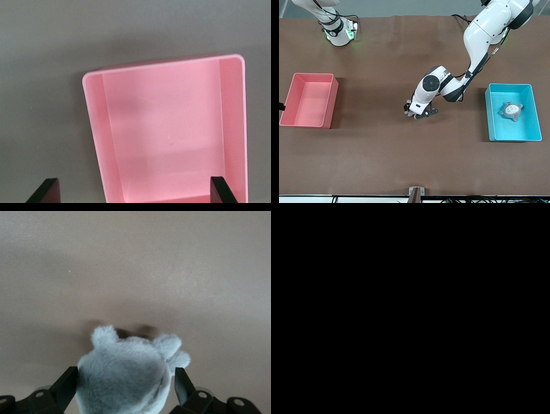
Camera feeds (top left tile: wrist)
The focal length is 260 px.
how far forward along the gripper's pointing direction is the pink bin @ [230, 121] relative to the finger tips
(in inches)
11.4
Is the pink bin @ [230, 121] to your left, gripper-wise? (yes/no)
no
